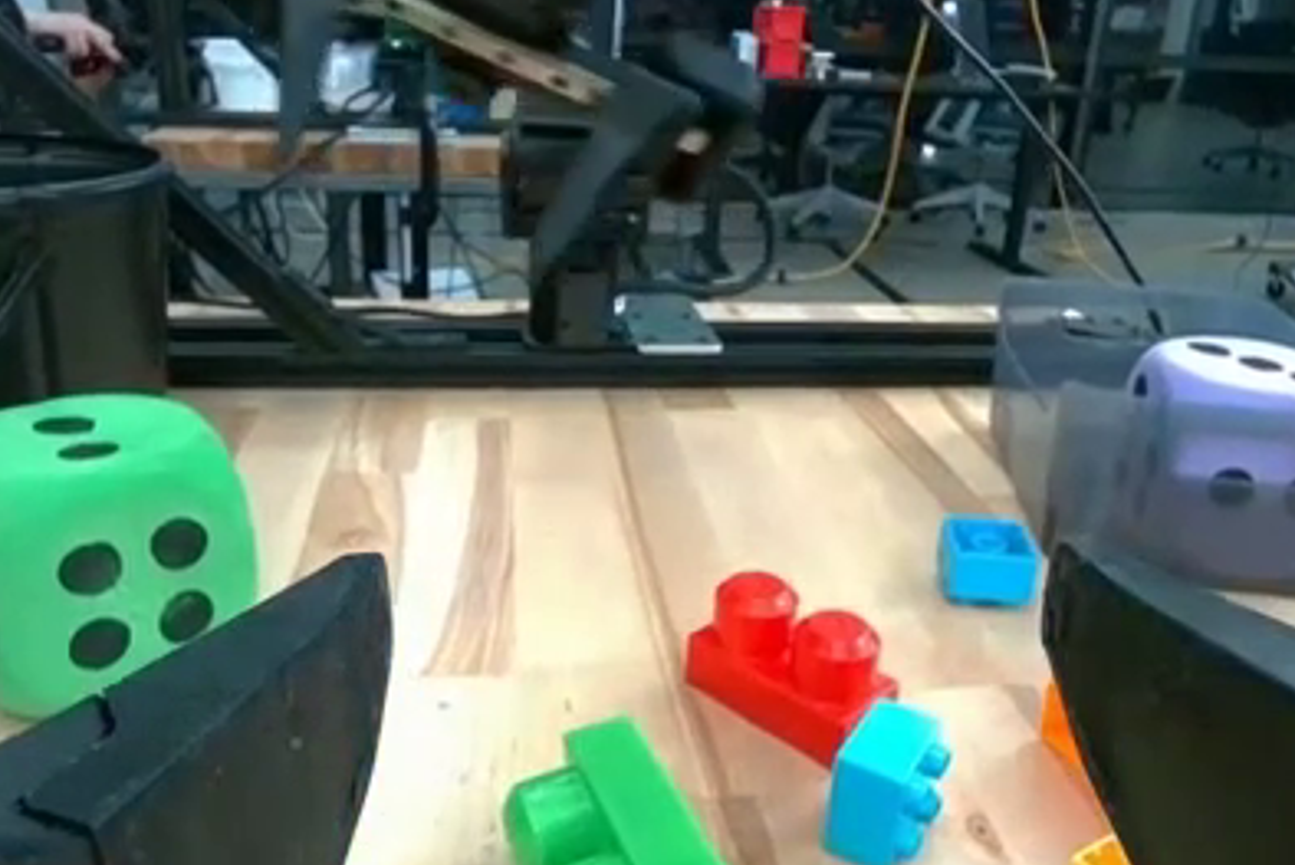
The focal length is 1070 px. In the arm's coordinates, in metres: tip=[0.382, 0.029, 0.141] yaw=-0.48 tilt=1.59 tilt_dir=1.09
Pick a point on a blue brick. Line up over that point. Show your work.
Blue brick: at (892, 758)
Spot straight below the gripper: below the image
Error right in the image: about 0.056 m
Error up in the image: about 0.140 m
Image right, in the arm's axes = (cos(yaw), sin(yaw)) = (cos(-0.48), sin(-0.48)) = (0.887, -0.462)
Image up, in the arm's axes = (-sin(yaw), cos(yaw)) = (0.462, 0.887)
Move = error right * image right + error up * image up = 0.056 * (0.887, -0.462) + 0.140 * (0.462, 0.887) = (0.114, 0.098) m
Goal = tip + move = (0.382, 0.029) + (0.114, 0.098) = (0.496, 0.127) m
Length of the move = sqrt(0.114^2 + 0.098^2) = 0.150 m
Already lined up (within 0.02 m)? 0.150 >= 0.02, so no
